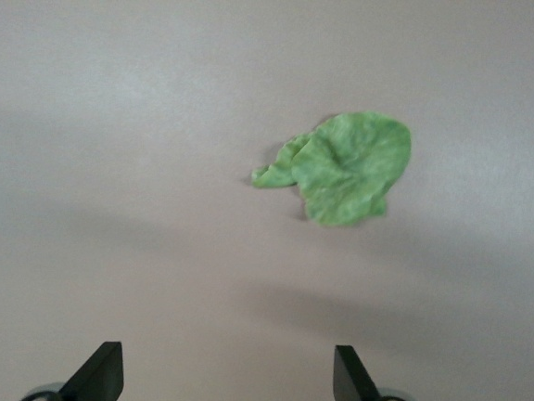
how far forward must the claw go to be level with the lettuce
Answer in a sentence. For the fingertips to be even with the lettuce, the arm must advance 0.170m.
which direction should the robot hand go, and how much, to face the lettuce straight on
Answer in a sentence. The end effector points straight at the lettuce after shifting 0.097m right and 0.100m up.
